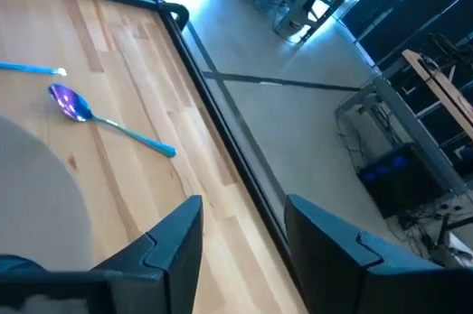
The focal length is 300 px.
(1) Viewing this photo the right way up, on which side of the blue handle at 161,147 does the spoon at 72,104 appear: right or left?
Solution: left
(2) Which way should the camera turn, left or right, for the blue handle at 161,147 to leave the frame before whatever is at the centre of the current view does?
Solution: right
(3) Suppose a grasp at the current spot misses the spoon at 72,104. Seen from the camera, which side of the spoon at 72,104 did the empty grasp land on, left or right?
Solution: right
